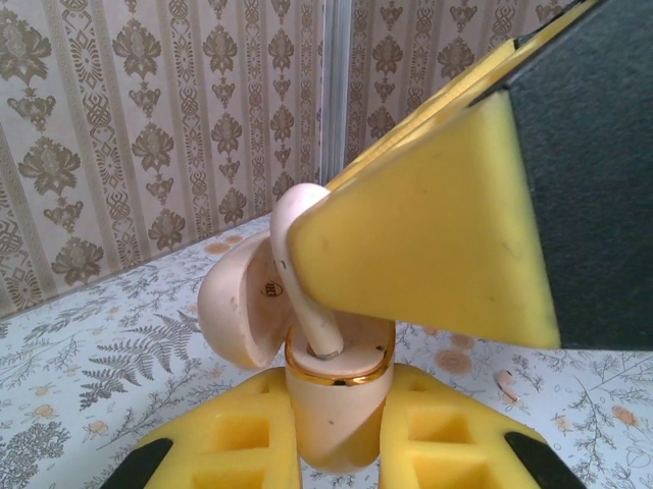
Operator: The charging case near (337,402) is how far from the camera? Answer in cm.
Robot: 7.0 cm
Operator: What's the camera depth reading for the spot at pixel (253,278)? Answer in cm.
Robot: 7.9 cm
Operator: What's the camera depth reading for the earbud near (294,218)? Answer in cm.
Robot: 6.8 cm
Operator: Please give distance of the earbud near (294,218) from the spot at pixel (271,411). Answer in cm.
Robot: 3.4 cm
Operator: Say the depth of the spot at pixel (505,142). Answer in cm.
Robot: 4.7 cm
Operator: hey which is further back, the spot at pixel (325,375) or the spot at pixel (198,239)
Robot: the spot at pixel (198,239)
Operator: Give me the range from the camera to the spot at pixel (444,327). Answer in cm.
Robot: 5.7 cm
